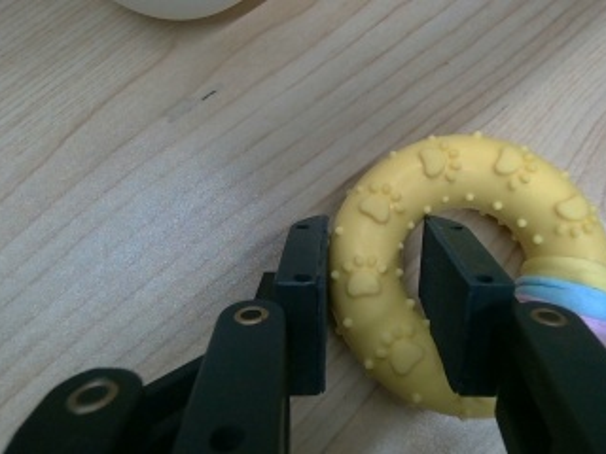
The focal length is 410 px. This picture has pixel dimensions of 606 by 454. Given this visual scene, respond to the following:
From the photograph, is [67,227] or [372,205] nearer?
[372,205]

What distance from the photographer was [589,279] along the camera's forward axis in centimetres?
7.8

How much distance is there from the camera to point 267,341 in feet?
0.210

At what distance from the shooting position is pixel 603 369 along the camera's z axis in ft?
0.176

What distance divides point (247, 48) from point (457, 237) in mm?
90

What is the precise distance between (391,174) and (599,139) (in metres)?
0.081

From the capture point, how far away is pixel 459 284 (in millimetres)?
71

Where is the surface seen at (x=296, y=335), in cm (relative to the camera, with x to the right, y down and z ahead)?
(-0.1, 2.0, 7.5)

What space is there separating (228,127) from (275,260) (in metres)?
0.043

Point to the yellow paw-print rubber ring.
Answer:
(400,354)

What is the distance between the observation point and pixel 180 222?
120mm

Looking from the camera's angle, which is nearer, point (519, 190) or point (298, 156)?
point (519, 190)

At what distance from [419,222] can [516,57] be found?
7.7 cm

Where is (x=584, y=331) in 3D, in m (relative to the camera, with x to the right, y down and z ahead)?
(0.044, 0.017, 0.061)

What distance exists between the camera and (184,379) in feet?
0.225

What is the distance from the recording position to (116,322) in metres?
0.115

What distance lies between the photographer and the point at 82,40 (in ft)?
0.441
